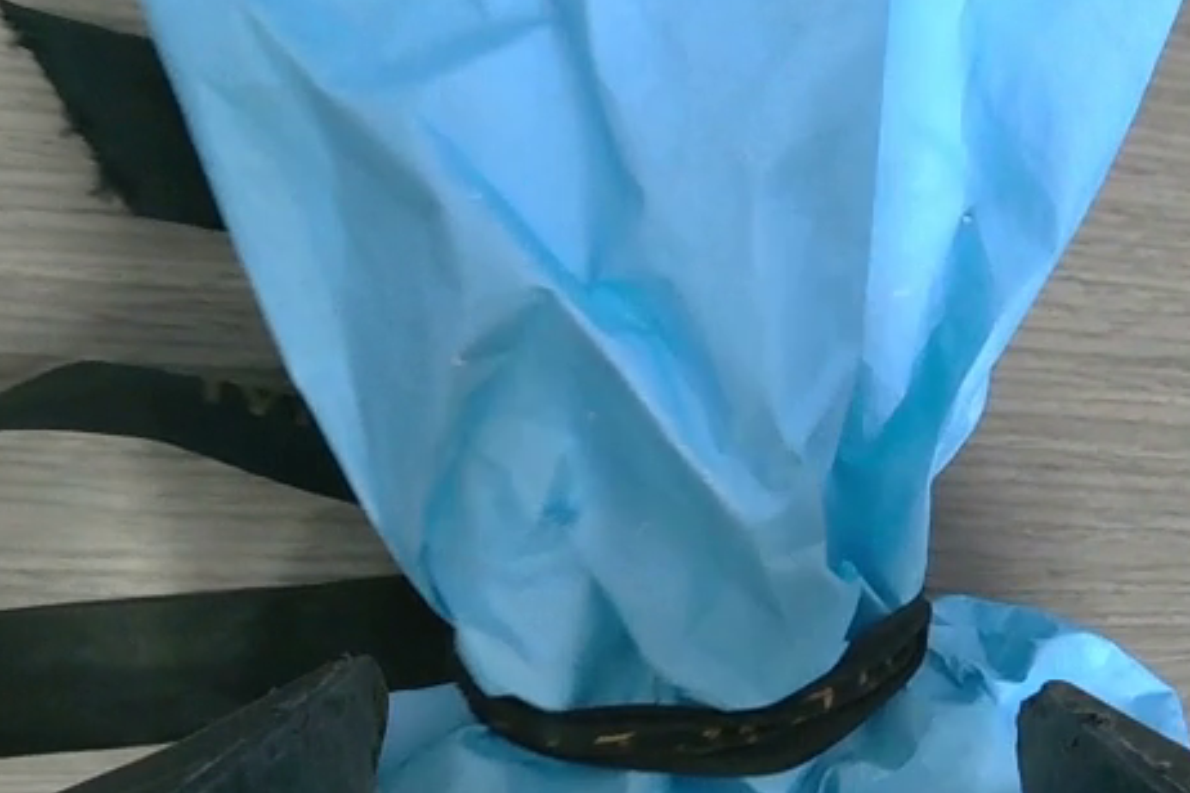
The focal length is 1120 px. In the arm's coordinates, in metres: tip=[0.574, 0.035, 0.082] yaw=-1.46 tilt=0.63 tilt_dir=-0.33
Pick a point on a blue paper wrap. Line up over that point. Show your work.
Blue paper wrap: pixel (658, 184)
Spot straight below the gripper: (692, 686)
Error right in the picture ~ -0.006 m
Error up in the picture ~ 0.064 m
Picture right, in the arm's axes = (cos(yaw), sin(yaw)) = (cos(-1.46), sin(-1.46)) = (0.111, -0.994)
Picture up, in the arm's axes = (-sin(yaw), cos(yaw)) = (0.994, 0.111)
Move = error right * picture right + error up * picture up = -0.006 * (0.111, -0.994) + 0.064 * (0.994, 0.111) = (0.063, 0.013) m
New position = tip + move = (0.574, 0.035) + (0.063, 0.013) = (0.637, 0.048) m
Length of the move = sqrt(0.063**2 + 0.013**2) = 0.064 m
Lined up to begin with (within 0.02 m)? 0.064 >= 0.02, so no
